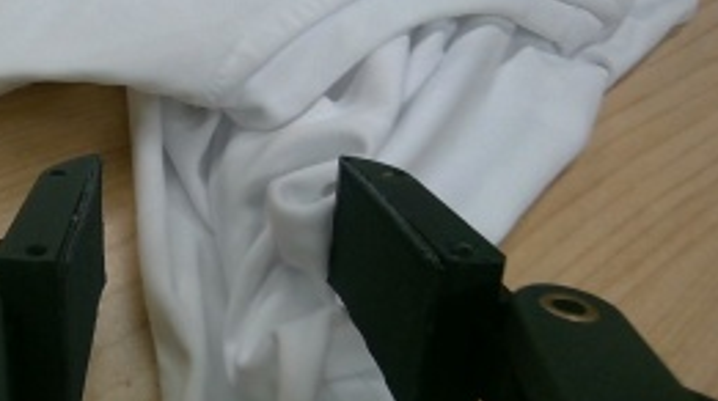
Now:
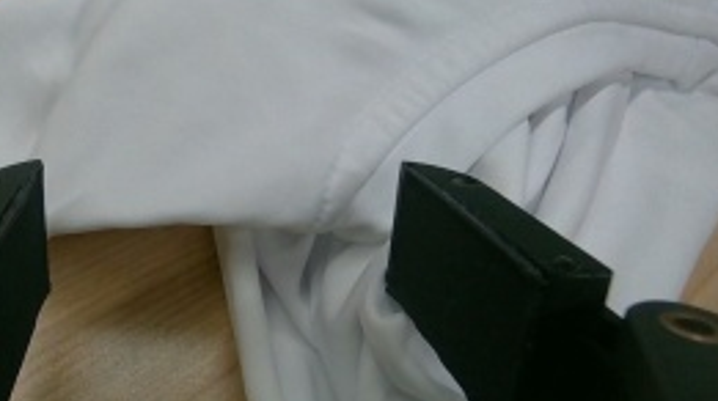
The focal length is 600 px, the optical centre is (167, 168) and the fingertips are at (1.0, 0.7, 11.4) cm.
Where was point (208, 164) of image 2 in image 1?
[122, 36]
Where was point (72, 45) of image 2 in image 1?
out of view
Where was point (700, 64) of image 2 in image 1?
[579, 31]
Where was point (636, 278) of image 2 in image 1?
[485, 193]
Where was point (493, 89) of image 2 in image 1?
[383, 5]
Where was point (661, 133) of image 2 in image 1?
[537, 83]
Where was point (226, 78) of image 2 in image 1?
out of view
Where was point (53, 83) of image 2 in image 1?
out of view
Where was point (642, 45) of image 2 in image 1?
out of view
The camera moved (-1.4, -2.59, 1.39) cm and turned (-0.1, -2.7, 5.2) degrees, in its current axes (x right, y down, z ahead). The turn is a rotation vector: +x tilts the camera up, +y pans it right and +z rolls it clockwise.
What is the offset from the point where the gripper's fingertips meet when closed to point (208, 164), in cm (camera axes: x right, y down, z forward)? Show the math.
Match in image 1: (122, 36)
Lens distortion: small
Without the rotation = (122, 36) rotated by (0.1, 2.7, -5.2) degrees = (139, 39)
Disparity in y = 39 - 164 = -125 px
Pixels from centre = 39 - 168 = -129 px
Depth = (focal length * move down - pixels from centre * move ahead) / disparity = (600 * (-2.59) - (-129) * 1.39) / (-125) = (-1554 - (-179.31)) / (-125) = -1374.69 / (-125) = 11.0 cm
Right of the camera = (x - centre x) * depth / focal length = (208 - 167) * 11.0 / 600 = 0.8 cm
Down from the camera = (y - centre y) * depth / focal length = (164 - 168) * 11.0 / 600 = -0.1 cm
Offset = (right, down, depth) - fingertips = (0.8, -0.1, 11.0) - (1.0, 0.7, 11.4) = (-0.2, -0.8, -0.4) cm
Is that point where the fingertips would close? yes
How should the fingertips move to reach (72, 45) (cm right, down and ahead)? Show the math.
Match in image 1: out of view, so can't triangulate
Estimated depth ≈ 14.7 cm
Right of the camera = (x - centre x) * depth / focal length = (72 - 167) * 14.7 / 600 = -2.3 cm
Down from the camera = (y - centre y) * depth / focal length = (45 - 168) * 14.7 / 600 = -3.0 cm
Offset = (right, down, depth) - fingertips = (-2.3, -3.0, 14.7) - (1.0, 0.7, 11.4) = (-3.3, -3.7, 3.3) cm
Is that point where the fingertips would close? no
